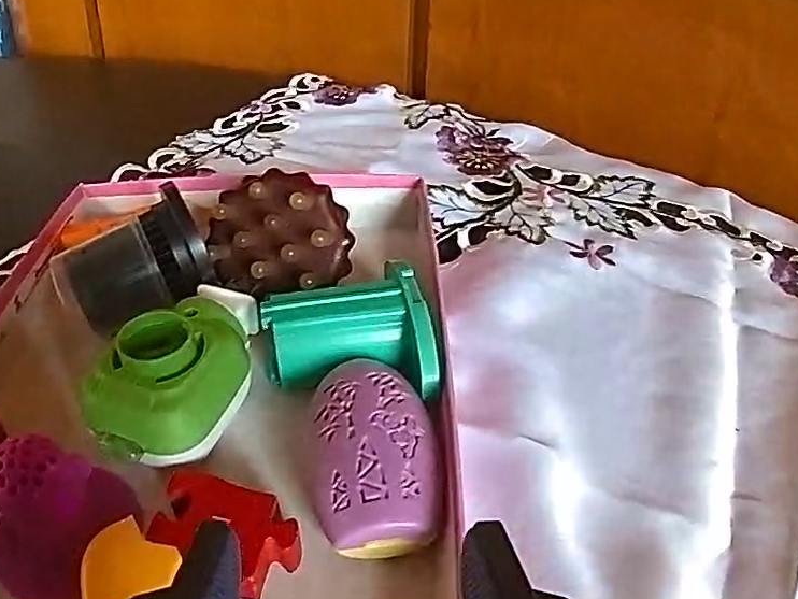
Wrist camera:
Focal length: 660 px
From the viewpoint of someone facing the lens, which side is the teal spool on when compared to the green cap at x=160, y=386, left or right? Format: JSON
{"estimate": "left"}
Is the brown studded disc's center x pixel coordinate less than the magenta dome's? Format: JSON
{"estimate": "no"}
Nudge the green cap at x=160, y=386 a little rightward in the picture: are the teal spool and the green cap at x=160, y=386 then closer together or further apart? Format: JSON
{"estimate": "closer together"}
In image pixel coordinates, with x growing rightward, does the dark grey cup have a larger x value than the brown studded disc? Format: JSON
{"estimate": "no"}
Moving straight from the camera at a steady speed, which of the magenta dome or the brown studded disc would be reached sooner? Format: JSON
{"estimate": "the magenta dome"}
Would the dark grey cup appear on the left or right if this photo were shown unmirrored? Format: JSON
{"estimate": "left"}
